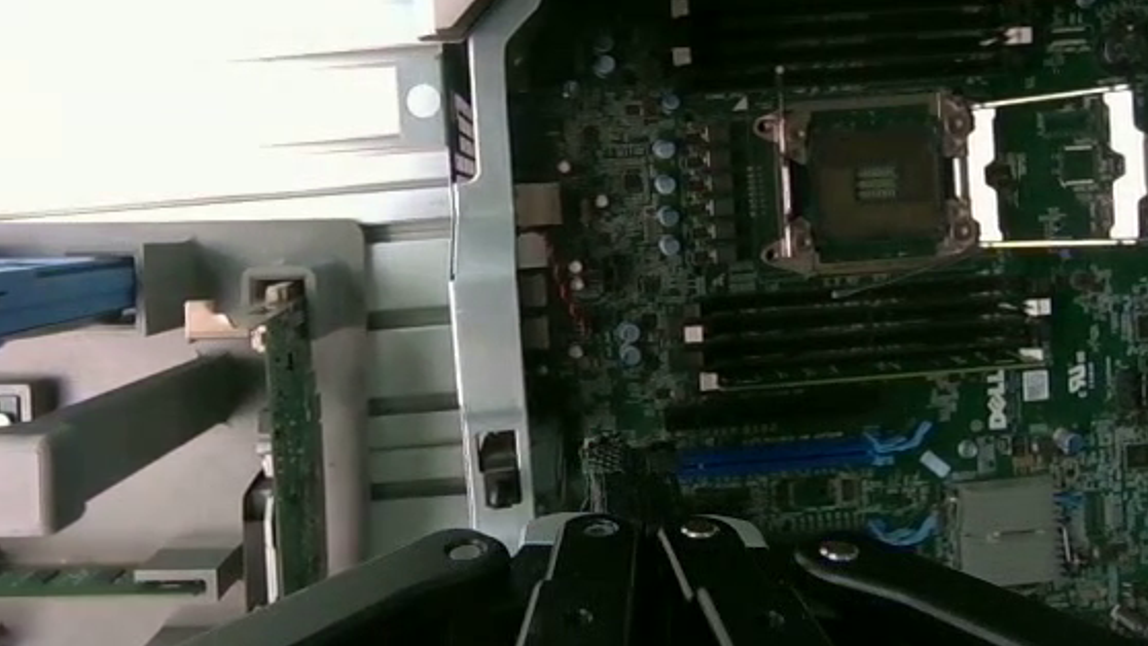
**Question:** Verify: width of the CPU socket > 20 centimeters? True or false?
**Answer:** false

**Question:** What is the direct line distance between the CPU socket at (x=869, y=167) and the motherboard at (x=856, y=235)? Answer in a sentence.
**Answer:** Measured in 3D, the distance from the CPU socket at (x=869, y=167) to the motherboard at (x=856, y=235) is 3.0 centimeters.

